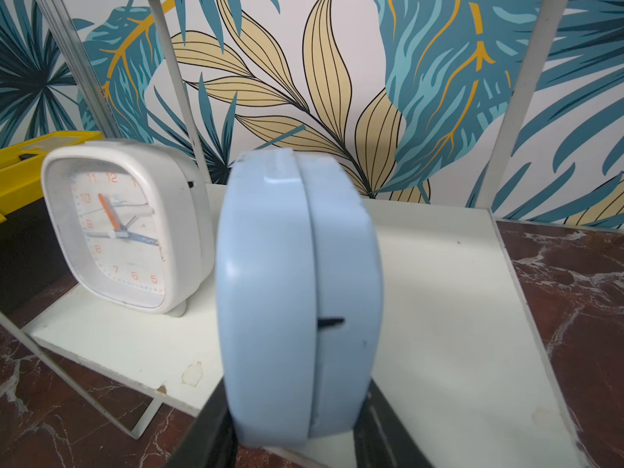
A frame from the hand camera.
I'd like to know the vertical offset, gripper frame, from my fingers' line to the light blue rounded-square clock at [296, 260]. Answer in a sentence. Move 0.056 meters up.
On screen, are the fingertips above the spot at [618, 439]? Yes.
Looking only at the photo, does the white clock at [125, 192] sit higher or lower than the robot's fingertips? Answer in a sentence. In the photo, the white clock at [125, 192] appears higher than the robot's fingertips.
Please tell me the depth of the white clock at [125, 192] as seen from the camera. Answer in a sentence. I'd estimate 0.144 meters.
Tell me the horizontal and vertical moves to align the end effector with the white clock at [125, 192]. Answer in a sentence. 0.094 meters left and 0.041 meters up should do it.
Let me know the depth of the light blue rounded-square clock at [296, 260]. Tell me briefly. Estimated at 0.058 meters.
